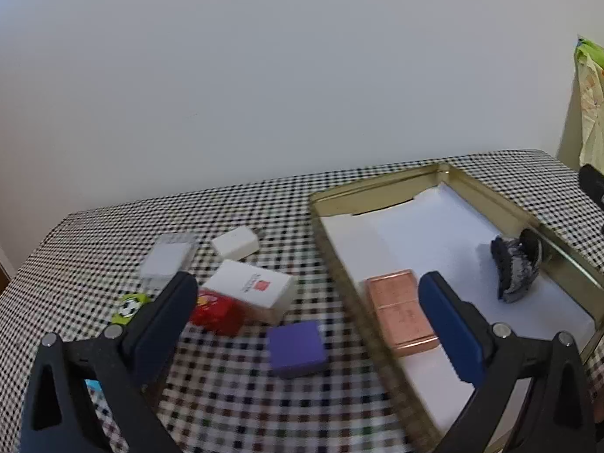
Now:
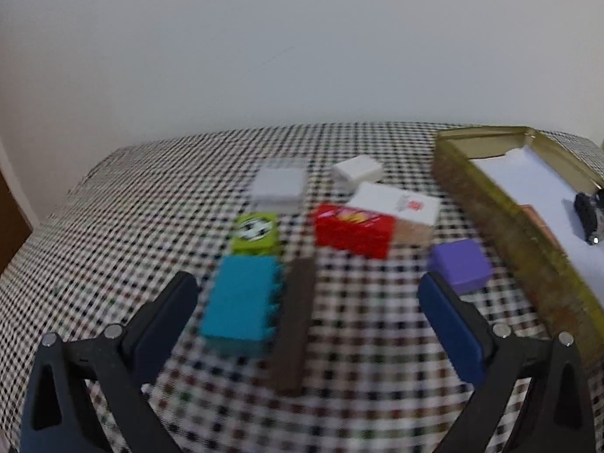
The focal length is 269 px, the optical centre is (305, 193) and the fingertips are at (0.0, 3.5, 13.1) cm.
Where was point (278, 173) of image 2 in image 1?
[167, 249]
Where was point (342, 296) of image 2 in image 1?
[190, 369]
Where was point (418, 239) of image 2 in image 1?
[264, 318]
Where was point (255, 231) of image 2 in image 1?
[128, 309]
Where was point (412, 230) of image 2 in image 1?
[254, 310]
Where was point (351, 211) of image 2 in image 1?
[199, 293]
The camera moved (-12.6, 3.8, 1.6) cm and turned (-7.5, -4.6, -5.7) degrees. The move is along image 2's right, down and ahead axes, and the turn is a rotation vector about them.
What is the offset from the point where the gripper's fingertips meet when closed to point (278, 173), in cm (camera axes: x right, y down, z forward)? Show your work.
Same point in image 1: (167, 249)
Lens distortion: too large to triangulate
Depth by eye ≈ 30.8 cm
Right of the camera = (x − centre x) × depth / focal length = (278 − 305) × 30.8 / 269 = -3.1 cm
Down from the camera = (y − centre y) × depth / focal length = (173 − 193) × 30.8 / 269 = -2.3 cm
Offset = (right, down, depth) − fingertips = (-3.1, -2.3, 30.8) − (0.0, 3.5, 13.1) = (-3.1, -5.8, 17.7) cm
Would the fingertips close on that exact spot? no
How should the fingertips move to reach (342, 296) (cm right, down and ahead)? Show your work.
Same point in image 1: (190, 369)
Lens distortion: too large to triangulate
Depth by eye ≈ 19.4 cm
Right of the camera ≈ 2.9 cm
Down from the camera ≈ 7.9 cm
Offset = (right, down, depth) − fingertips = (2.9, 7.9, 19.4) − (0.0, 3.5, 13.1) = (2.9, 4.4, 6.3) cm
Would the fingertips close on that exact spot? no
